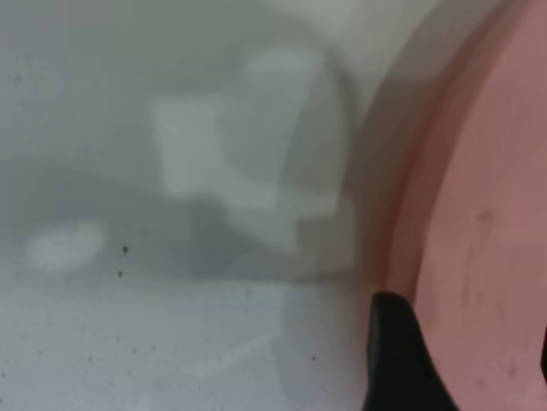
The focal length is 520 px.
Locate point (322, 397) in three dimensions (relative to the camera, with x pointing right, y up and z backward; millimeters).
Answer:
(13, -54, -152)

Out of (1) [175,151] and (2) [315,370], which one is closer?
(1) [175,151]

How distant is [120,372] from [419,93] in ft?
0.347

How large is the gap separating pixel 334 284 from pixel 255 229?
3.1 cm

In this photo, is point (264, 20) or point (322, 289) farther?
point (322, 289)

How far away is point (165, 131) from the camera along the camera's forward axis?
11.7 cm

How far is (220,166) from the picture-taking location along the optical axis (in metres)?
0.125

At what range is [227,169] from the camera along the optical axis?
0.412ft

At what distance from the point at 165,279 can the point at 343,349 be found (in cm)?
5.9

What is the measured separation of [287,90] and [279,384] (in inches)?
3.12

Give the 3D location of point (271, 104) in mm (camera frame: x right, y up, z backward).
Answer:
(-2, 26, -128)

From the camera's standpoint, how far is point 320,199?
13.9cm

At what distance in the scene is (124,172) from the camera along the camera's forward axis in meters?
0.115

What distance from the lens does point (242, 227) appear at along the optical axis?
0.130 m

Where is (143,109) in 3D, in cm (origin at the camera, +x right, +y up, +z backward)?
(-2.9, 2.2, -11.4)

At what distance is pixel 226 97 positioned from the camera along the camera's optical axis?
12.2 centimetres

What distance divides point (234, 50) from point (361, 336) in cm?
8.8

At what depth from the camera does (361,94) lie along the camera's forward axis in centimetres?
13.8

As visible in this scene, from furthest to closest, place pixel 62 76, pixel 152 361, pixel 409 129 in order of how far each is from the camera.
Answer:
pixel 409 129, pixel 152 361, pixel 62 76

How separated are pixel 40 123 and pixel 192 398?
0.075 m

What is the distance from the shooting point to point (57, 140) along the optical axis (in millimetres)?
107

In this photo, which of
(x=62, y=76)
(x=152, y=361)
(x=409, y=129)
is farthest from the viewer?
(x=409, y=129)

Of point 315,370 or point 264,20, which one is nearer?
point 264,20
